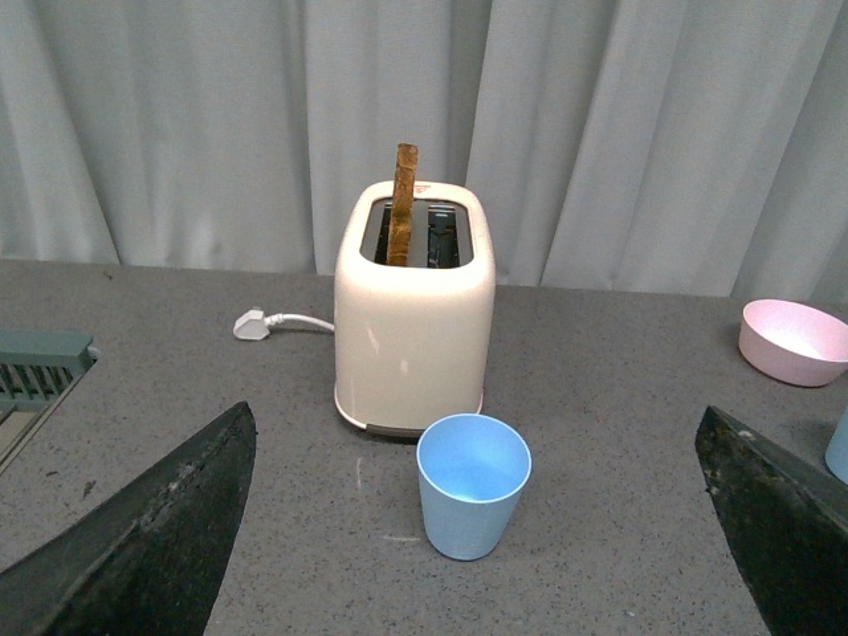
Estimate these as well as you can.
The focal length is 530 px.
The left-right offset of the toaster at (414, 323) with respect to the end effector is 1.7 cm to the left.
For the fingertips to be even with the toaster at (414, 323), the arm must advance 26.8 cm.
